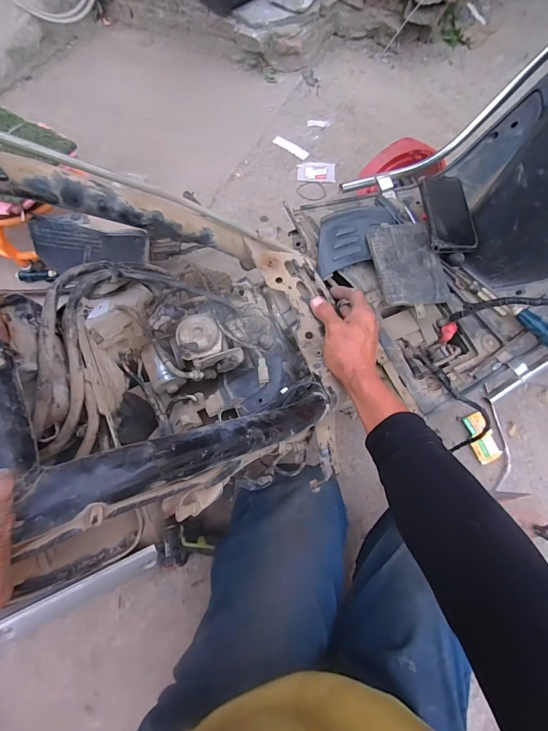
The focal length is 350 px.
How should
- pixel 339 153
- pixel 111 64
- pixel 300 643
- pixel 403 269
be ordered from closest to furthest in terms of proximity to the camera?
pixel 300 643
pixel 403 269
pixel 339 153
pixel 111 64

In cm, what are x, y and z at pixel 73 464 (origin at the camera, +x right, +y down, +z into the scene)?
(-13.7, 6.7, 23.8)

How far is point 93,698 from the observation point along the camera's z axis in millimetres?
694

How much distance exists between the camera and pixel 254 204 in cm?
103.8

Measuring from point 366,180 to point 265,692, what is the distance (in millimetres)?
844

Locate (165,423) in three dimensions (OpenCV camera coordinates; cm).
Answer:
(-15.9, 8.6, 51.4)

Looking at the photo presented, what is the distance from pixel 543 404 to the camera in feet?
2.824

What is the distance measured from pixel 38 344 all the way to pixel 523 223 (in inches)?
27.00

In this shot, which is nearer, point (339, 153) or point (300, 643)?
point (300, 643)

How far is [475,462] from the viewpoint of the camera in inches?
32.25

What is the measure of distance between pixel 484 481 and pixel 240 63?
1.463 metres

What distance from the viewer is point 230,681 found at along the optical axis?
451 millimetres

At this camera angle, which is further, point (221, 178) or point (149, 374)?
point (221, 178)

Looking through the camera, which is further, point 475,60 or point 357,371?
point 475,60

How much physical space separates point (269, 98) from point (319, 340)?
3.482 feet

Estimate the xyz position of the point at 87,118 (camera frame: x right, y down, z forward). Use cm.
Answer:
(-69.2, -91.3, 129.9)

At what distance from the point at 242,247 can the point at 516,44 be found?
133.0 centimetres

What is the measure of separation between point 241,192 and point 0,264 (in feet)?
2.345

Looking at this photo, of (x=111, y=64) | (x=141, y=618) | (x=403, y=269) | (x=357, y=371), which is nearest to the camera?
(x=357, y=371)

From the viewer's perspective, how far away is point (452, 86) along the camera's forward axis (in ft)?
3.716

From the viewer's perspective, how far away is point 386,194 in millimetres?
689

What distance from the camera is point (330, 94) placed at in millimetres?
1144

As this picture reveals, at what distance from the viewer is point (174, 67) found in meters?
1.259
